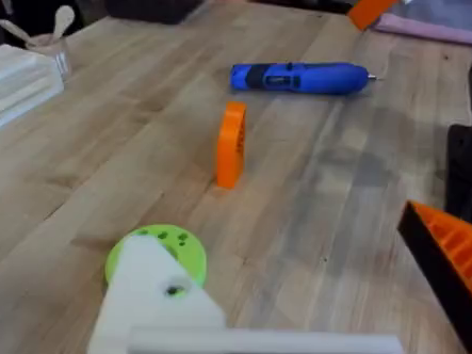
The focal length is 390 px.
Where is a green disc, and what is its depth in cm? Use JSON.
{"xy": [177, 239], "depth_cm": 36.9}
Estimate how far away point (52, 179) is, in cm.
46.6
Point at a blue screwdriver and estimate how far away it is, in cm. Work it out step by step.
Position in the image: (307, 78)
Edges: (303, 63), (303, 92)
Span in the image = 92 − 63 = 29 px
True span ≈ 4.3 cm
Distance from the camera = focal length × true span ÷ span in the image = 390 × 4.3 ÷ 29 = 57.8 cm
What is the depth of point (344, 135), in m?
0.525
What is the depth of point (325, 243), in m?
0.388
